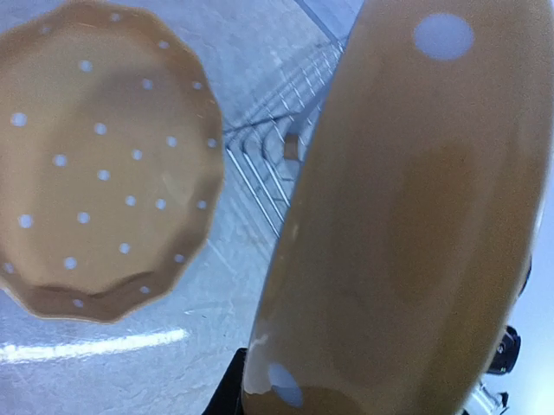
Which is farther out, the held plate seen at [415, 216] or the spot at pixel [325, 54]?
spot at pixel [325, 54]
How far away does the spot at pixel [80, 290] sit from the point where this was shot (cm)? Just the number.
15.2
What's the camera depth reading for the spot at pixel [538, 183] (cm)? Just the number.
4.3
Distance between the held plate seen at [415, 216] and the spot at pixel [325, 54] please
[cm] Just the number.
44.9
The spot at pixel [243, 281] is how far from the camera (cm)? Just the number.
35.6
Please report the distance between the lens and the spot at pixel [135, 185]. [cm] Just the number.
18.6
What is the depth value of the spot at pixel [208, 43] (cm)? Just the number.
26.2
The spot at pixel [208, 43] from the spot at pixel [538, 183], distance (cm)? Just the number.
29.2
